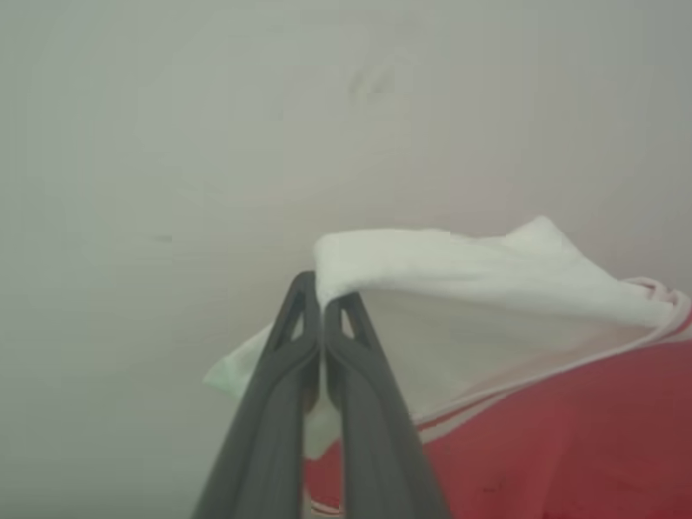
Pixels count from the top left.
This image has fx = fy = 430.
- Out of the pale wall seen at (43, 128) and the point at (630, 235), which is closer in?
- The nearer one is the pale wall seen at (43, 128).
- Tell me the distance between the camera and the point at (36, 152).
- Somewhere near 8.5 inches.
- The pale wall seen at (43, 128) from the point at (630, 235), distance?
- Looks like 14.0 inches.
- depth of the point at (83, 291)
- 10.0 inches, roughly.
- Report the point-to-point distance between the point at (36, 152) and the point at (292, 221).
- roughly 5.5 inches
